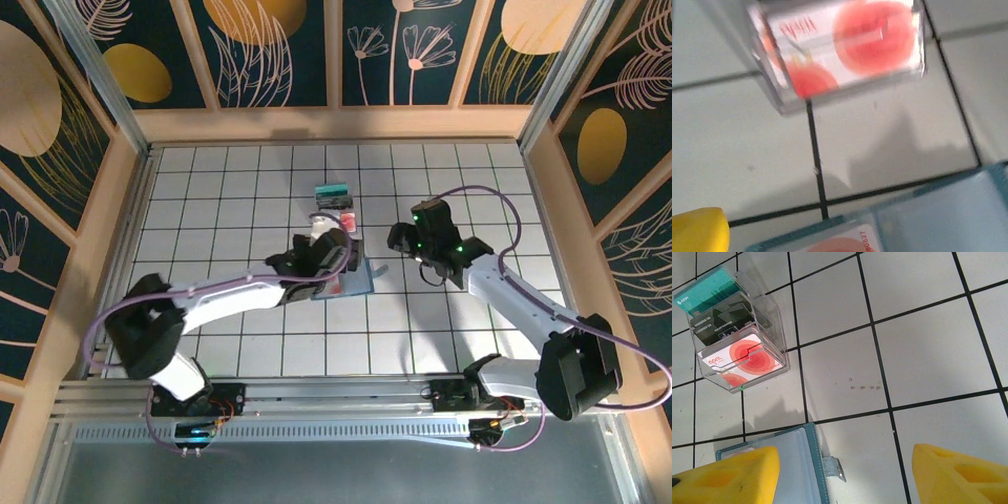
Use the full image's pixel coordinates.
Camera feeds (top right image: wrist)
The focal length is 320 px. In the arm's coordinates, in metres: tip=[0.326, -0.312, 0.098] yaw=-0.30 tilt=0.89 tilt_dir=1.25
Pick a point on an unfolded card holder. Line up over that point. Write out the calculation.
Unfolded card holder: at (958, 236)
Spot straight below the gripper: (878, 237)
Gap right in the picture: about 0.045 m
Gap up in the picture: about 0.000 m
Picture right, in the arm's axes = (cos(yaw), sin(yaw)) = (cos(-0.30), sin(-0.30)) = (0.955, -0.296)
Picture up, in the arm's axes = (-sin(yaw), cos(yaw)) = (0.296, 0.955)
Move = gap right * picture right + gap up * picture up = 0.045 * (0.955, -0.296) + 0.000 * (0.296, 0.955) = (0.043, -0.013) m
Target = tip + move = (0.326, -0.312) + (0.043, -0.013) = (0.369, -0.325) m
Length of the move = sqrt(0.043^2 + (-0.013)^2) = 0.045 m
Lined up before moving (within 0.02 m)? 0.045 >= 0.02, so no
